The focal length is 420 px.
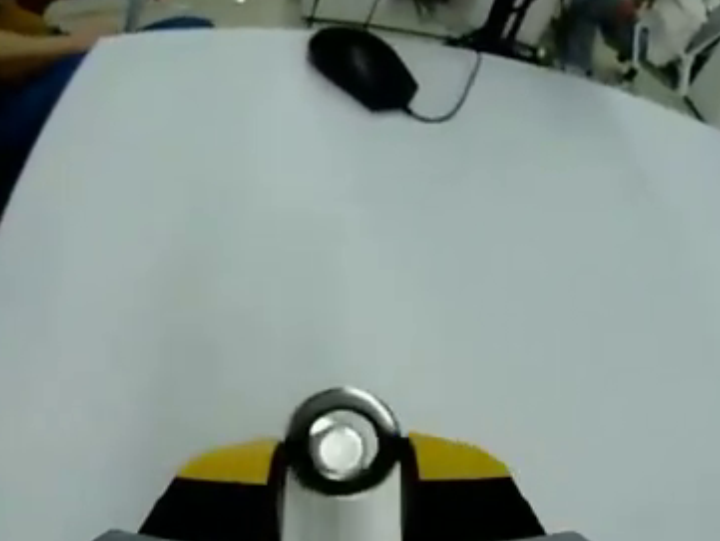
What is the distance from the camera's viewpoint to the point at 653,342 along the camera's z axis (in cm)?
26.4

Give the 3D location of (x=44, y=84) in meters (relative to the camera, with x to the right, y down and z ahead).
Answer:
(-0.461, -0.272, 0.451)

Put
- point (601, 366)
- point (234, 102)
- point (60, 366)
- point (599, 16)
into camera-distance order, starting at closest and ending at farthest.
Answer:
point (60, 366)
point (601, 366)
point (234, 102)
point (599, 16)

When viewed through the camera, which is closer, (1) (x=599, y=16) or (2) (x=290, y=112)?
(2) (x=290, y=112)

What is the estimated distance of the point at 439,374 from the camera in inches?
8.91

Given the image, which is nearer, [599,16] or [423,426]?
[423,426]

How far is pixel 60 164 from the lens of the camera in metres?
0.249

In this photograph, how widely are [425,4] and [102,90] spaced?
6.761 ft

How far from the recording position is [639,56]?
1458 millimetres

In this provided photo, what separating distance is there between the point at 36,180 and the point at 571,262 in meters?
0.398

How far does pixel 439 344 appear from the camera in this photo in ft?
0.772

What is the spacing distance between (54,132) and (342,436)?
12.55 inches

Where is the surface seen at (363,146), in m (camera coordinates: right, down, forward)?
(0.004, -0.091, 0.302)

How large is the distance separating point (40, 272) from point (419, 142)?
285 millimetres

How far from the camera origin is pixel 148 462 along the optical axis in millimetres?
174

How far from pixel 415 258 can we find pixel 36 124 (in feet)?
1.822

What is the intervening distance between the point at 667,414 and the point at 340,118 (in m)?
0.337

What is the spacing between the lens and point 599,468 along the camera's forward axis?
0.692ft

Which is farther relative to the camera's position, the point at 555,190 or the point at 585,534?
the point at 555,190

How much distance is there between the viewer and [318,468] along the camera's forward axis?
0.411ft

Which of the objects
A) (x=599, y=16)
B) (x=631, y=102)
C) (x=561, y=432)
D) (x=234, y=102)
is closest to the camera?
(x=561, y=432)

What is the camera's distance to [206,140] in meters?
0.281

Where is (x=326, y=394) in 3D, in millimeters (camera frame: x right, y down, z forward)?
(-11, 40, 133)
